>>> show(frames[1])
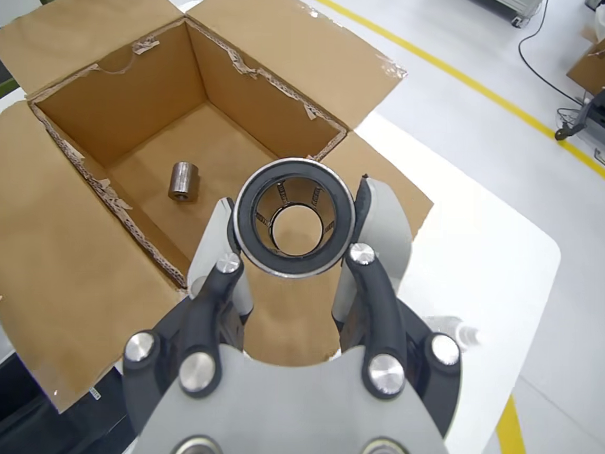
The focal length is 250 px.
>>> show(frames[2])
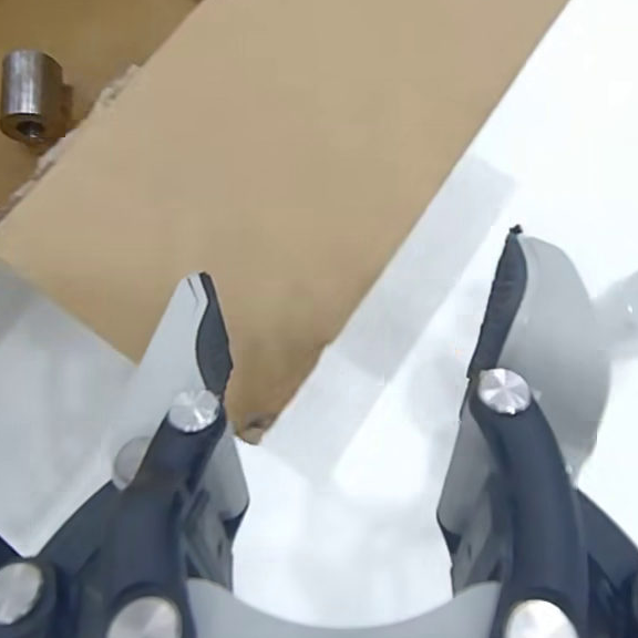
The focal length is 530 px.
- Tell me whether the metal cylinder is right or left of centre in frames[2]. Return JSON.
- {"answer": "left"}
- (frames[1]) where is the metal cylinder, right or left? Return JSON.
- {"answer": "left"}
